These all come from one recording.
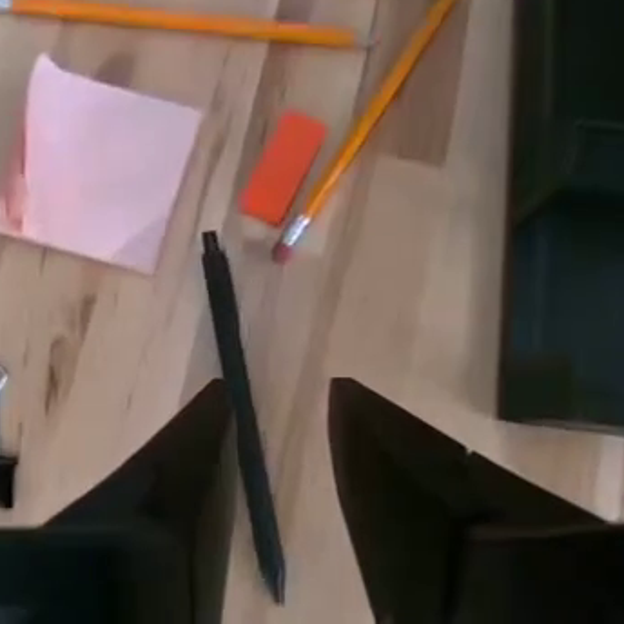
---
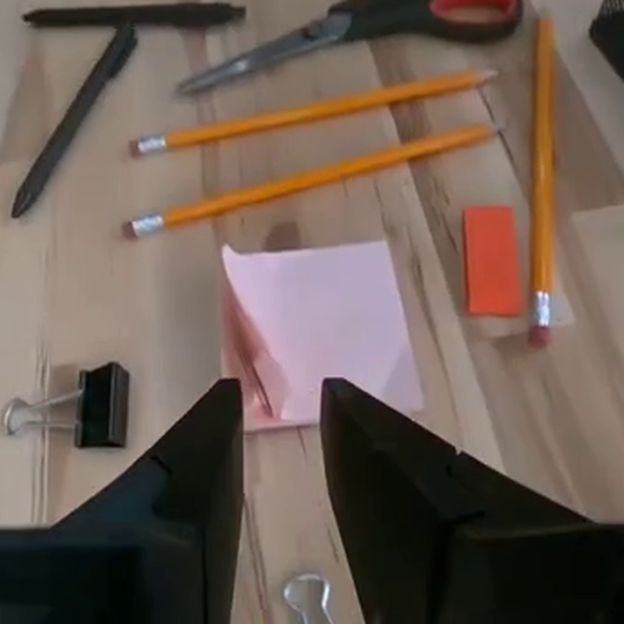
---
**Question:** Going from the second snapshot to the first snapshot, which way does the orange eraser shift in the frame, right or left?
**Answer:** left

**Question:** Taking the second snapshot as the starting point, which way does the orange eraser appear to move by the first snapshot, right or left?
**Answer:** left

